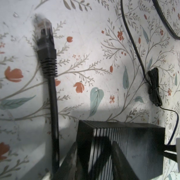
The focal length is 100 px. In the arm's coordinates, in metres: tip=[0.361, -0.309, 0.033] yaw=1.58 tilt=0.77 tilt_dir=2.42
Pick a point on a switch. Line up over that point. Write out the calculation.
Switch: pixel (122, 137)
Going straight down, the gripper lands at: (93, 148)
Gap right in the image ≈ 0.033 m
Gap up in the image ≈ 0.005 m
Image right, in the arm's axes = (cos(yaw), sin(yaw)) = (cos(1.58), sin(1.58)) = (-0.009, 1.000)
Image up, in the arm's axes = (-sin(yaw), cos(yaw)) = (-1.000, -0.009)
Move = gap right * image right + gap up * image up = 0.033 * (-0.009, 1.000) + 0.005 * (-1.000, -0.009) = (-0.005, 0.033) m
New position = tip + move = (0.361, -0.309) + (-0.005, 0.033) = (0.356, -0.276) m
Distance to move = sqrt((-0.005)^2 + 0.033^2) = 0.033 m
Lined up to begin with (within 0.02 m)? 0.033 >= 0.02, so no
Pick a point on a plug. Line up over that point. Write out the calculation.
Plug: pixel (44, 31)
Going straight down, the gripper lands at: (93, 148)
Gap right in the image ≈ -0.044 m
Gap up in the image ≈ 0.093 m
Image right, in the arm's axes = (cos(yaw), sin(yaw)) = (cos(1.58), sin(1.58)) = (-0.009, 1.000)
Image up, in the arm's axes = (-sin(yaw), cos(yaw)) = (-1.000, -0.009)
Move = gap right * image right + gap up * image up = -0.044 * (-0.009, 1.000) + 0.093 * (-1.000, -0.009) = (-0.093, -0.045) m
New position = tip + move = (0.361, -0.309) + (-0.093, -0.045) = (0.268, -0.354) m
Distance to move = sqrt((-0.093)^2 + (-0.045)^2) = 0.103 m
Lined up to begin with (within 0.02 m)? 0.103 >= 0.02, so no
